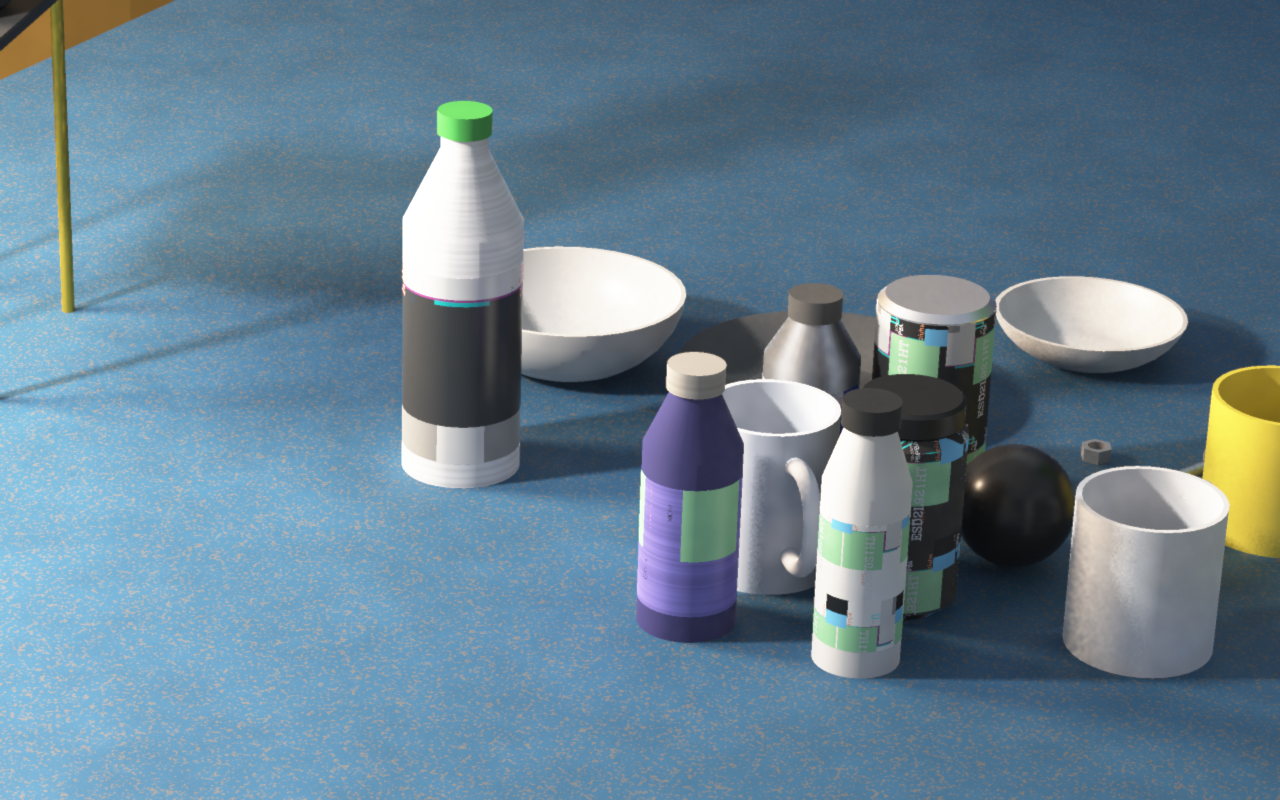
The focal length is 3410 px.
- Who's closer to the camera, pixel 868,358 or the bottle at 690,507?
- the bottle at 690,507
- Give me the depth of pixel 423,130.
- 2.46 m
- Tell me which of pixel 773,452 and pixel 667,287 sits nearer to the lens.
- pixel 773,452
